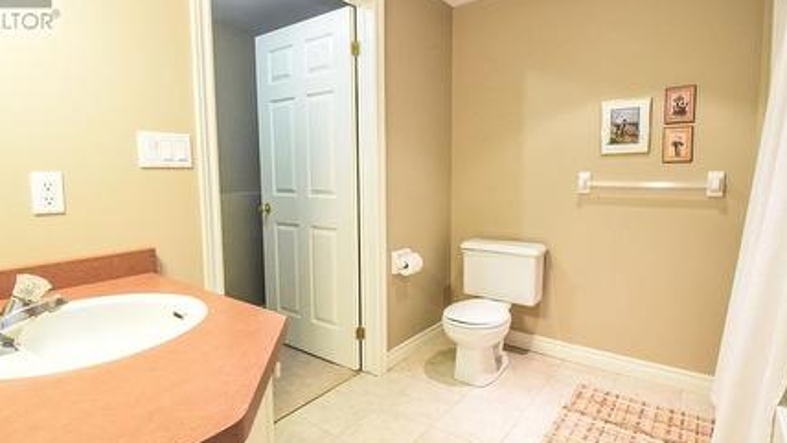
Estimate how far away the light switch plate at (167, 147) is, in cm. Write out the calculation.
Endpoints: (136, 149), (192, 149)
Real size ≈ 18.2 cm
Apparent size = 192 − 136 = 56 px
Focal length ≈ 400 px
Depth = focal length × real size ÷ apparent size = 400 × 18.2 ÷ 56 = 130.0 cm
